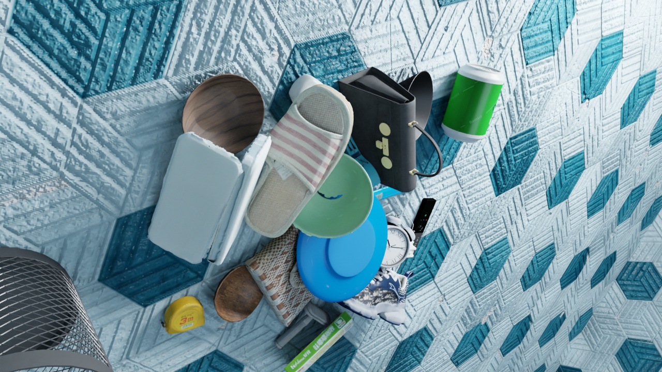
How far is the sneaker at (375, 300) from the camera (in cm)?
102.6
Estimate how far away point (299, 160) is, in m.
0.689
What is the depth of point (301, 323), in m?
0.948
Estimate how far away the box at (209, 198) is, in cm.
67.9
